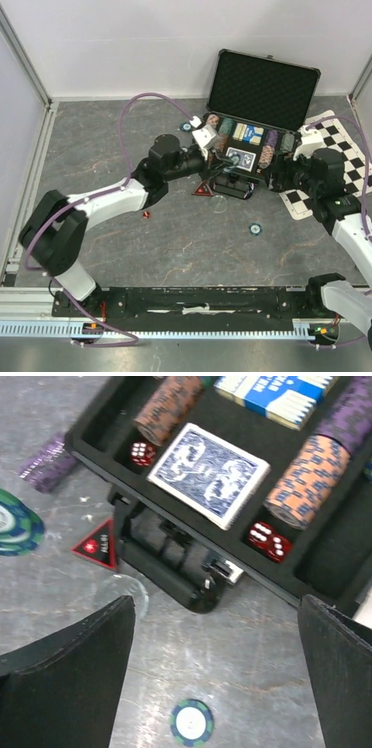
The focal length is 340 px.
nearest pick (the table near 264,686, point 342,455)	point 342,455
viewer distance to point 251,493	277 mm
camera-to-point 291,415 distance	276 mm
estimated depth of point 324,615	109 mm
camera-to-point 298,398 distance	277 mm
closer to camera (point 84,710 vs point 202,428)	point 84,710
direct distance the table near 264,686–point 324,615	205 mm
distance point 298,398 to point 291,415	17 mm
